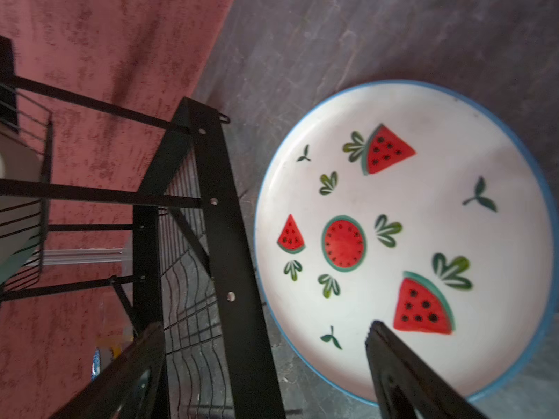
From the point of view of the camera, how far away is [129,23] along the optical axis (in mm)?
357

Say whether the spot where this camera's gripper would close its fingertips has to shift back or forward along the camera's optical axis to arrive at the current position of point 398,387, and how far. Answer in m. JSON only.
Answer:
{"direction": "back", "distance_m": 0.021}

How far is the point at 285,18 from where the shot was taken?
27.3cm

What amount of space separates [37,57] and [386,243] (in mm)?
549

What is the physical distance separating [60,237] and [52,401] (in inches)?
16.67

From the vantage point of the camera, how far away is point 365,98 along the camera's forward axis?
0.178m

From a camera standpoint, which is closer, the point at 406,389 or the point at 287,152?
the point at 406,389

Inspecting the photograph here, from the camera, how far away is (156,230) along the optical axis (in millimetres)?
474

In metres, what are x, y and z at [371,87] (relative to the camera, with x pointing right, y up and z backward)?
(0.065, 0.082, -0.171)

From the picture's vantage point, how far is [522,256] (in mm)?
121

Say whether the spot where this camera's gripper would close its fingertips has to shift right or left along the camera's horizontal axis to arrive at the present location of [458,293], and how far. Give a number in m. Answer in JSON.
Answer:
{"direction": "right", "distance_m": 0.106}

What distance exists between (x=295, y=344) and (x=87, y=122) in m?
0.552

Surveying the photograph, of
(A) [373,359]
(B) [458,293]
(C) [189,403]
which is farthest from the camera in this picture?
(C) [189,403]

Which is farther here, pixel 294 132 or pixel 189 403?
pixel 189 403

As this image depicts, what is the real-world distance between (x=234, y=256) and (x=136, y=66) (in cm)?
40.1

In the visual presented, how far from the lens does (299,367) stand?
0.224 meters

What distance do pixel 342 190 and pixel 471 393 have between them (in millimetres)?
128

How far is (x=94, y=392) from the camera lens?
63mm

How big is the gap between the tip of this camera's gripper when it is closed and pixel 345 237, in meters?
0.116

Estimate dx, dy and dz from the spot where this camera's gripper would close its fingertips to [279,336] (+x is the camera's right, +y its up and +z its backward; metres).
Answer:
(0.007, -0.072, -0.148)

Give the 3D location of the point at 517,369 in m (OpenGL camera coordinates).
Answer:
(0.102, -0.065, -0.112)

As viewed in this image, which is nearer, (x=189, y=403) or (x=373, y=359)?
(x=373, y=359)

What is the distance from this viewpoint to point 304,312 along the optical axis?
0.697 ft

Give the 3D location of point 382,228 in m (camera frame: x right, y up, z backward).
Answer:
(0.071, -0.013, -0.171)

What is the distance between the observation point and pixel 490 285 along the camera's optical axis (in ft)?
0.423

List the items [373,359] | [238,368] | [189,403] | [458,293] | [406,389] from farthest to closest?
[189,403] > [238,368] > [458,293] > [373,359] > [406,389]
